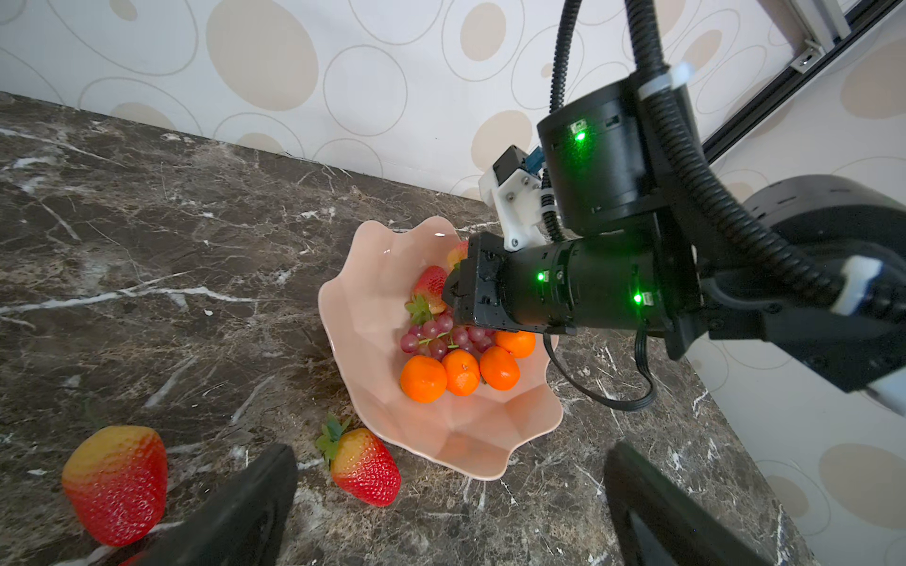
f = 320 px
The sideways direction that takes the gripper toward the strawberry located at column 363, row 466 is left.
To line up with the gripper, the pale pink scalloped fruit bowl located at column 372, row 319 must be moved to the right in this image.
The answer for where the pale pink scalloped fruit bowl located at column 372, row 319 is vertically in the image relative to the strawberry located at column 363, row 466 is up.
